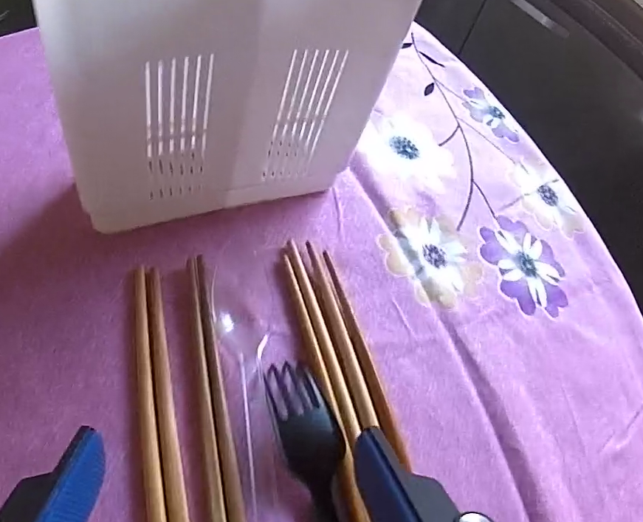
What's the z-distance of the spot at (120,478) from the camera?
14.6 cm

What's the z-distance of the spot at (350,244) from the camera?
23.8 cm

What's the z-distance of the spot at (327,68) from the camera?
17.4 cm

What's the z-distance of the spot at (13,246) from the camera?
18.4 cm

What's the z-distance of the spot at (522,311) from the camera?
25.1 cm

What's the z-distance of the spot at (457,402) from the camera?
20.7 cm

